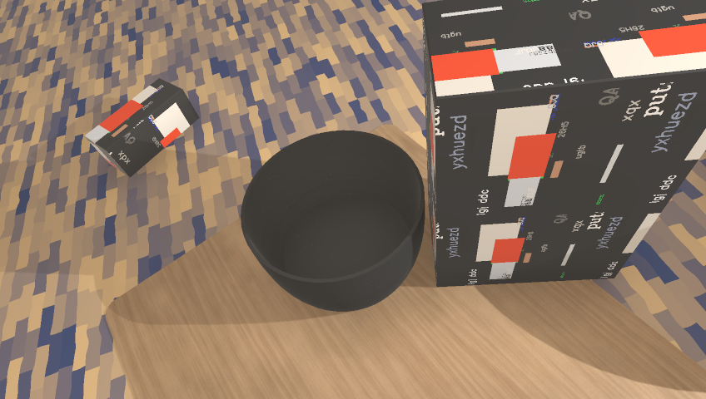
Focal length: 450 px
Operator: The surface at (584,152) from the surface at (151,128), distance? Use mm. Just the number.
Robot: 397
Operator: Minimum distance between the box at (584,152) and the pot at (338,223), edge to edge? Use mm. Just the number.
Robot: 4
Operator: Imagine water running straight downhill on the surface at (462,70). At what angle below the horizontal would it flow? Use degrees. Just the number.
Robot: 0
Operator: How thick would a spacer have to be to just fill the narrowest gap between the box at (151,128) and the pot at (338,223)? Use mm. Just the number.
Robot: 181
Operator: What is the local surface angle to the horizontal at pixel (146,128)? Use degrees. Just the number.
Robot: 90
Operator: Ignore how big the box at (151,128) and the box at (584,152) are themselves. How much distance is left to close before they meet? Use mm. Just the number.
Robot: 278
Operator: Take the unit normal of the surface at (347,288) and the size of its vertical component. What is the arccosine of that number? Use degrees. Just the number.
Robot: 89
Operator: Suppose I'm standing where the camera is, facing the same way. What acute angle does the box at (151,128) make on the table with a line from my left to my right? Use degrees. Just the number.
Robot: 53
